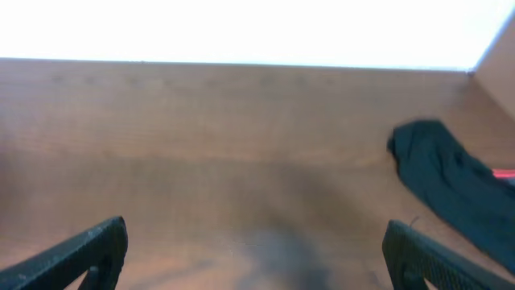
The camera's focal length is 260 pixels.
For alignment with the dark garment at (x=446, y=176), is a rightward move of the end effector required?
Yes.
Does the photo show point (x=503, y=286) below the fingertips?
Yes.
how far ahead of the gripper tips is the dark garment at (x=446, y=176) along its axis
11.0 in ahead.
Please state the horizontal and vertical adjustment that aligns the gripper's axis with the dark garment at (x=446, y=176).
It's 11.7 in to the right and 5.7 in down in the gripper's frame.
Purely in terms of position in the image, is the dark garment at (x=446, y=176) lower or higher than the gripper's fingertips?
The dark garment at (x=446, y=176) is higher in the image.
